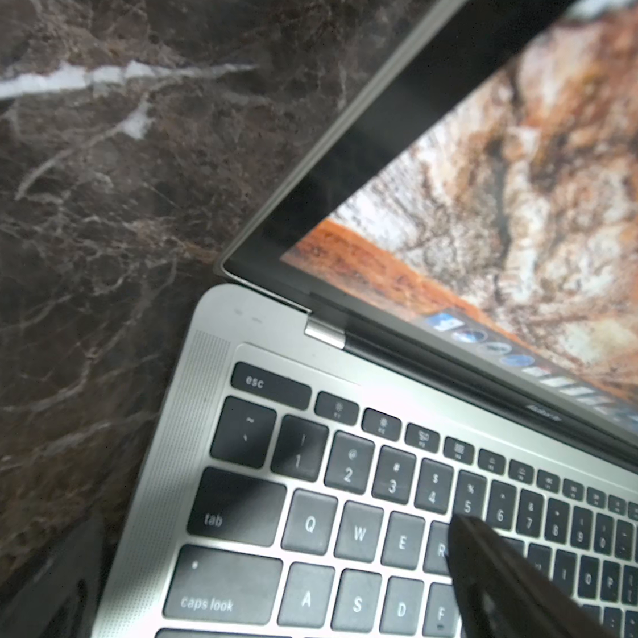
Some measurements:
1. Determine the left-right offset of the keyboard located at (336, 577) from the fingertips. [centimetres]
Approximately 1.9 centimetres right.
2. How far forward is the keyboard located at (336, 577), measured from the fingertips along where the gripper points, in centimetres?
Close to 0.8 centimetres.
